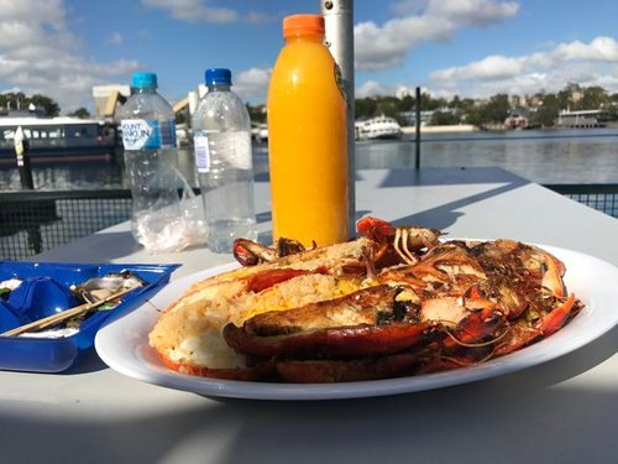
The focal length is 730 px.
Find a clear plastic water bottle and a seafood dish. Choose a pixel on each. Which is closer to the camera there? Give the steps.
Clear plastic water bottle: pixel (224, 162), depth: about 88.3 cm
Seafood dish: pixel (364, 307), depth: about 51.4 cm
Compare the depths: 51.4 < 88.3
Closer to the camera: seafood dish
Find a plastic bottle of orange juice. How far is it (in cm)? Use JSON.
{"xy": [307, 139], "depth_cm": 68.7}
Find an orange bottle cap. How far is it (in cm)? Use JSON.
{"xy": [303, 25], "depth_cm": 68.0}
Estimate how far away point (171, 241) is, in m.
0.838
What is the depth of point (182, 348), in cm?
51.5
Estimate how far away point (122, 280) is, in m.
0.634
